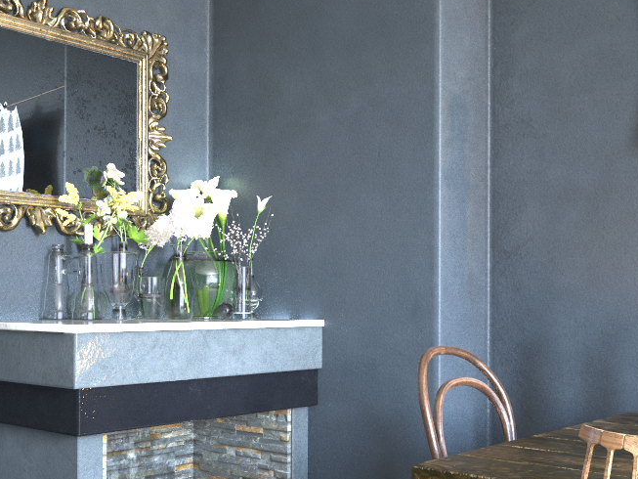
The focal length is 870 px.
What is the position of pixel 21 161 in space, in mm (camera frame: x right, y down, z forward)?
(-963, -249, 2868)

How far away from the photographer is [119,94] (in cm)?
317

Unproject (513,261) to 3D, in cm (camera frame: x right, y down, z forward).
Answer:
(65, 7, 289)

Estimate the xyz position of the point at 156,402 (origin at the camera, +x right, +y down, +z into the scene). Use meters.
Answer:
(-0.47, 0.47, 2.52)

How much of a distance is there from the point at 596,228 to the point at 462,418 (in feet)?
2.45

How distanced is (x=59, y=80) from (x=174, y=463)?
1432mm

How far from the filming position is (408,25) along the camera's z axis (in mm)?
2869

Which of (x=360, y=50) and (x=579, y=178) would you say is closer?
(x=579, y=178)

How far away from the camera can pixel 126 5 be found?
3.24 m

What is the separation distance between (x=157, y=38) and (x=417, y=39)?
103 centimetres

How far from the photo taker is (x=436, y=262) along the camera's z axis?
108 inches

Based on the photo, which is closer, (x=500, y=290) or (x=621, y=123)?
(x=621, y=123)

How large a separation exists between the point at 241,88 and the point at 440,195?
1.03 meters

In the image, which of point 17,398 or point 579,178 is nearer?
point 17,398

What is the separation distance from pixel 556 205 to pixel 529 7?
2.21 ft

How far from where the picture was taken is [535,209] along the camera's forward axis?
2.85m

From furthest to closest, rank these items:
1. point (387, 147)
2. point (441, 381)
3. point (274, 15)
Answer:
point (274, 15) → point (387, 147) → point (441, 381)

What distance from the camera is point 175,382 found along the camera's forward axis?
8.44 feet

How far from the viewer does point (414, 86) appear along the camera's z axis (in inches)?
112

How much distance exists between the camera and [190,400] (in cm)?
261

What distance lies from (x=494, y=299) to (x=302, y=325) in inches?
26.1

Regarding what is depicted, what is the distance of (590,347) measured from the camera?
269cm

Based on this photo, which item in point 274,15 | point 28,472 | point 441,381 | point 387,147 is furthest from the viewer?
point 274,15
